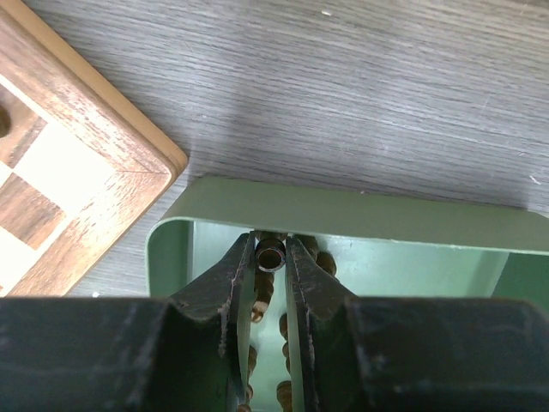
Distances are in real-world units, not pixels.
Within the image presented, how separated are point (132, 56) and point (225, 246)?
108 millimetres

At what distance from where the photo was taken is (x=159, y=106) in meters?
0.17

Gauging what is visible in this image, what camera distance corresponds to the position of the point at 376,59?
0.521 feet

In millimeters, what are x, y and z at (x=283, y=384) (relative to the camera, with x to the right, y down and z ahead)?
(5, 125, 234)

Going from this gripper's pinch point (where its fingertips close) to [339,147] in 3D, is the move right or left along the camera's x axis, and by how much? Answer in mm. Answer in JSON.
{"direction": "right", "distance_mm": 36}

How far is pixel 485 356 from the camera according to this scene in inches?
1.22

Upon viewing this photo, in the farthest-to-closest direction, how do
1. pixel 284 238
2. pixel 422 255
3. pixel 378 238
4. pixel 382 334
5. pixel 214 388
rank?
1. pixel 422 255
2. pixel 284 238
3. pixel 378 238
4. pixel 214 388
5. pixel 382 334

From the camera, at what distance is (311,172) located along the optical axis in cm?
17.9

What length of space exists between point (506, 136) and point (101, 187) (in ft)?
0.67

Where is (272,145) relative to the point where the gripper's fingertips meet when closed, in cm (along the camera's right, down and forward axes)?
(0.1, -4.9, 2.4)

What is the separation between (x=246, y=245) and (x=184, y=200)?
0.04m

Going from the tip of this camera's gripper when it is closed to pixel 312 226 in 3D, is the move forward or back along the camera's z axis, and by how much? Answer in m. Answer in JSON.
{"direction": "back", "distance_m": 0.019}

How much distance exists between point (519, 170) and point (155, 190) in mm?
190

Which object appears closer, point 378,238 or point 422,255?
point 378,238

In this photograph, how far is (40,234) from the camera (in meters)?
0.16

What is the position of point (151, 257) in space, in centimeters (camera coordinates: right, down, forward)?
(-4.9, 2.0, 13.2)

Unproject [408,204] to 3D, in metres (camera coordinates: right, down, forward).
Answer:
(0.068, 0.000, 0.172)

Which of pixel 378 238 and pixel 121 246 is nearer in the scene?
pixel 378 238

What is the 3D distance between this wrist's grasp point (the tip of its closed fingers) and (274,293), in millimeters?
68

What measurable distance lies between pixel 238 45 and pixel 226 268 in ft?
0.35

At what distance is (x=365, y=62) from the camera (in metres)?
0.16

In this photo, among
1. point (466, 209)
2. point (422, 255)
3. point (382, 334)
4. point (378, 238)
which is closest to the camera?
point (382, 334)

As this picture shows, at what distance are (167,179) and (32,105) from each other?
63 mm

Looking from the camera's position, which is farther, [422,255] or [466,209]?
[422,255]

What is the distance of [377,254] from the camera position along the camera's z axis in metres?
0.20

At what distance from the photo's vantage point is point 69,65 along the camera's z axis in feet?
0.46

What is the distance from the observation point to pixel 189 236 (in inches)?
7.42
